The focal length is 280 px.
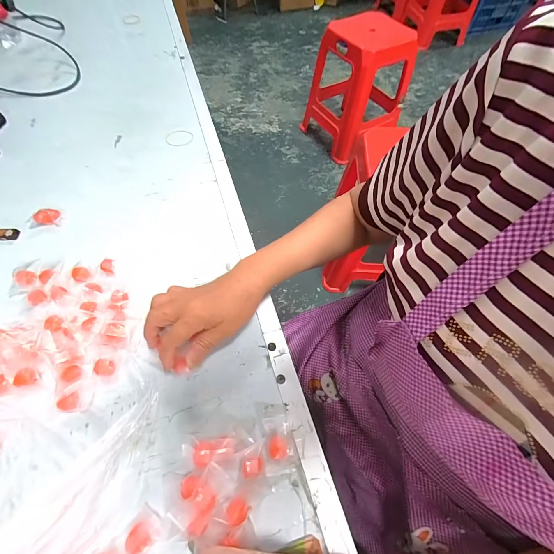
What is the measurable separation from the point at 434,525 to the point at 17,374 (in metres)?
0.48

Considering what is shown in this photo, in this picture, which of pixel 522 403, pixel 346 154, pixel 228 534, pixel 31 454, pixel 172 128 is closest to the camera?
pixel 522 403

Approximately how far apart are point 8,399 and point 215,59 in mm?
2636

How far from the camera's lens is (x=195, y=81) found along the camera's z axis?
0.64 m

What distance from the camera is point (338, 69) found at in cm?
201.0

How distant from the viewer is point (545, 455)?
17.1cm

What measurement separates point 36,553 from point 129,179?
0.47 m

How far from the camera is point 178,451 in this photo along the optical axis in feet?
0.94

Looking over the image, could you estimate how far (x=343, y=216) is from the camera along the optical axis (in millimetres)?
365

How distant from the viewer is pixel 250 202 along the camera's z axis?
129.5 centimetres

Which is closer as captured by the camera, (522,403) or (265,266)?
(522,403)

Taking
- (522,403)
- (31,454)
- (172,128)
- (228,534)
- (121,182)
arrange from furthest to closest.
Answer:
(172,128) → (121,182) → (31,454) → (228,534) → (522,403)

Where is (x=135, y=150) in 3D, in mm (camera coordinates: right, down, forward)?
(-261, -233, 509)

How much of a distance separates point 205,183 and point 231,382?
324 mm

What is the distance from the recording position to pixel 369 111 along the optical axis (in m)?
1.71

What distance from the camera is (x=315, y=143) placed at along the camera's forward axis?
1573 mm

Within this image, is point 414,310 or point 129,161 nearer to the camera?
point 414,310

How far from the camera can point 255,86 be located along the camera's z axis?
78.56 inches

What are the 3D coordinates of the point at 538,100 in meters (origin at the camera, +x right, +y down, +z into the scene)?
(0.151, -0.102, 0.159)

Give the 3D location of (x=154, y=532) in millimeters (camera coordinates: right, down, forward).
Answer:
(-109, 227, 246)

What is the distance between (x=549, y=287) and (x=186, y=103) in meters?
0.66

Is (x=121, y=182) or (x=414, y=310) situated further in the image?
(x=121, y=182)

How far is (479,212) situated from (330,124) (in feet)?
5.07
